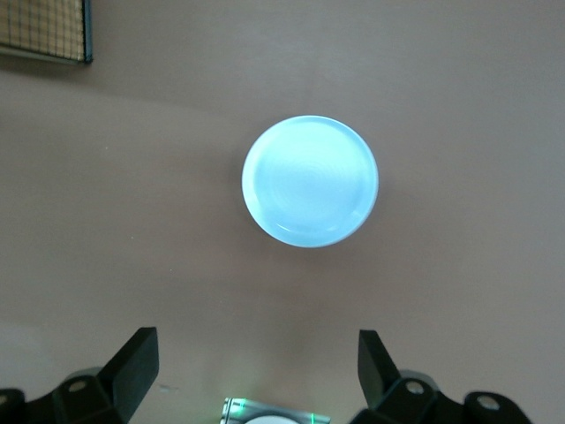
Input: For alignment with the plate near (311, 174), how should the TCP move sideways and vertically in the tool frame?
Output: right by 5.1 centimetres, up by 7.7 centimetres
Input: What is the projected distance from the fingertips to the plate near (311, 174) along the approach direction?
Output: about 32.9 centimetres
